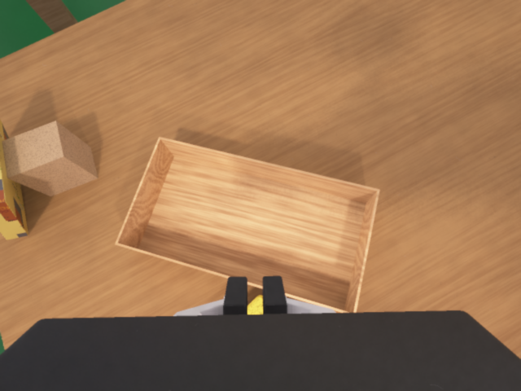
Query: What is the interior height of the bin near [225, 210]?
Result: 44 mm
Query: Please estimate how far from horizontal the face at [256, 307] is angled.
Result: 1°
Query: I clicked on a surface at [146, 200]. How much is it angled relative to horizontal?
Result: 90°
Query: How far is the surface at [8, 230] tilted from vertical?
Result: 0°
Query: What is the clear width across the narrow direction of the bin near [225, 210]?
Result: 111 mm
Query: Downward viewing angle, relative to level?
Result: 72°
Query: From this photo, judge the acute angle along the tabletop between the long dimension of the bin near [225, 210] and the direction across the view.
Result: 16°
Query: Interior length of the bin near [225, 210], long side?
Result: 220 mm
